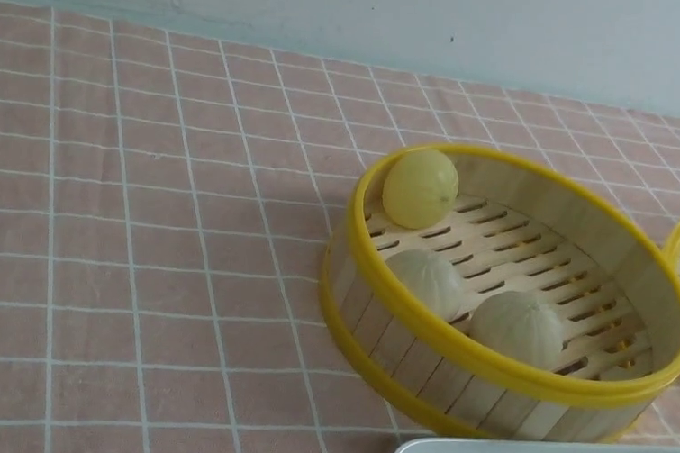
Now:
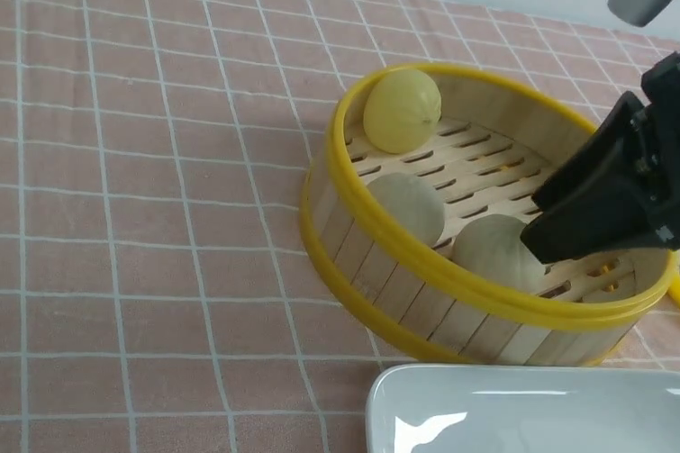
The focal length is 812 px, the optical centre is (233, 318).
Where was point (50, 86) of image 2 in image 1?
[81, 161]
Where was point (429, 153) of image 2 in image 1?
[446, 229]
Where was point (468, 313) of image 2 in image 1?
[486, 389]
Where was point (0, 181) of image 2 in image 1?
[30, 252]
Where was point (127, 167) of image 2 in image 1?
[152, 238]
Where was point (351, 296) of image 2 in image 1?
[370, 369]
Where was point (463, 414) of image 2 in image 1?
out of view
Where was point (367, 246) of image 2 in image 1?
[386, 320]
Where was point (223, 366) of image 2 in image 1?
[243, 437]
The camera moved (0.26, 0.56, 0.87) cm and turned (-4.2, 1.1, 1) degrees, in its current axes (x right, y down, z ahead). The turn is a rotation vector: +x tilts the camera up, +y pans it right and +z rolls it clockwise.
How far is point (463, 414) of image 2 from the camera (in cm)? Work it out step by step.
Match in image 1: out of view, so can't triangulate
Depth ≈ 43.1 cm
